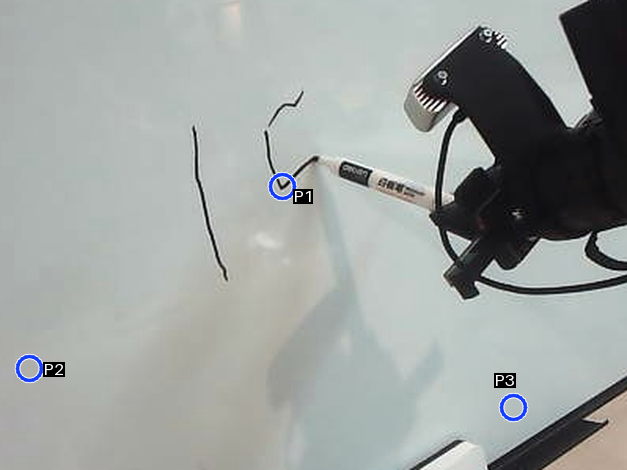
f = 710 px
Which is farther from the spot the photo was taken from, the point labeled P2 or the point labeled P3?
The point labeled P3
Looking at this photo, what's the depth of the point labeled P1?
55.5 cm
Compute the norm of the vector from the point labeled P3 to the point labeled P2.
45.7 cm
